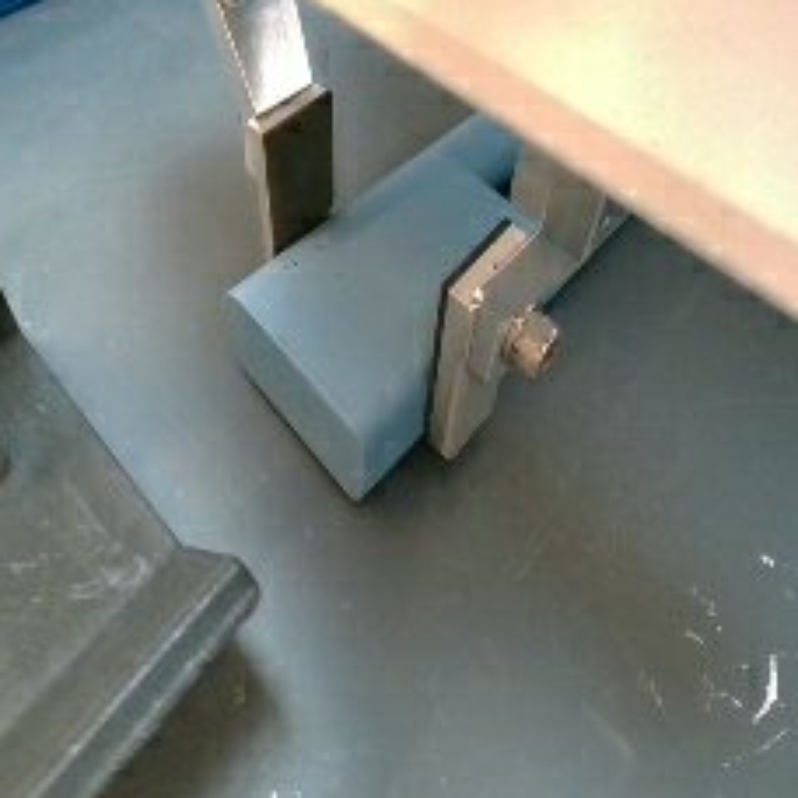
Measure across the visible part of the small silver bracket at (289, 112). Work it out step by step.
Actual span ≈ 2.3 cm
Edge pixels: (241, 125), (330, 103)
Apparent span = √((330 − 241)² + (125 − 103)²) = 92 px
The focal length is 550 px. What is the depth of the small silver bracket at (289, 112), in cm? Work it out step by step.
Depth = focal length × actual span / apparent span = 550 × 2.3 / 92 = 13.8 cm
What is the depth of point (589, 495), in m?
0.14
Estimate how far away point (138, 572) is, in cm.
11.6
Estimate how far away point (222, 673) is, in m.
0.11
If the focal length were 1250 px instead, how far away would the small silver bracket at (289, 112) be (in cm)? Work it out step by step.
Depth = focal length × actual span / apparent span = 1250 × 2.3 / 92 = 31.2 cm
